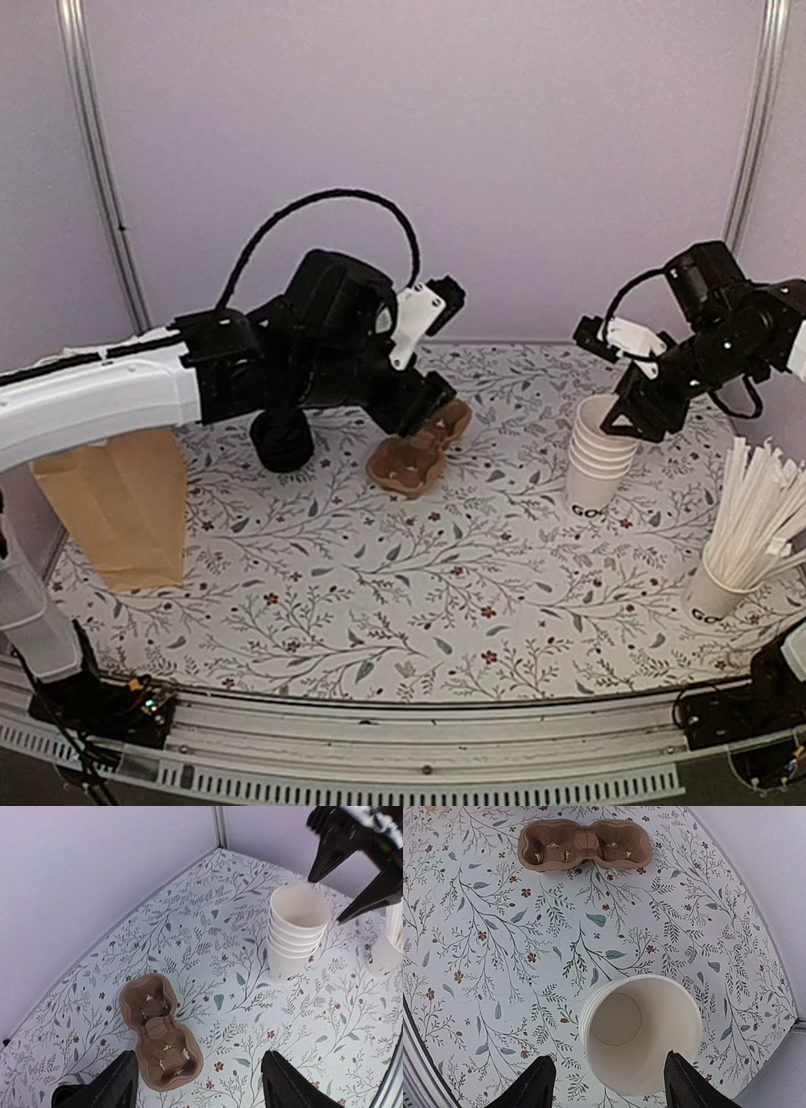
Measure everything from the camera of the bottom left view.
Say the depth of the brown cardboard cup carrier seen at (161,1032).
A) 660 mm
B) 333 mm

B) 333 mm

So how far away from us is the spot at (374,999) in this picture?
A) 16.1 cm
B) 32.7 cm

B) 32.7 cm

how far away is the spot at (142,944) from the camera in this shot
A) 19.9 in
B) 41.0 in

A) 19.9 in

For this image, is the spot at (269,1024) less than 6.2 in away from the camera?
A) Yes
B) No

B) No

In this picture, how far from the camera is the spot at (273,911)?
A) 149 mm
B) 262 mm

B) 262 mm

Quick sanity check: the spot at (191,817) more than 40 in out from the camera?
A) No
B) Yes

A) No

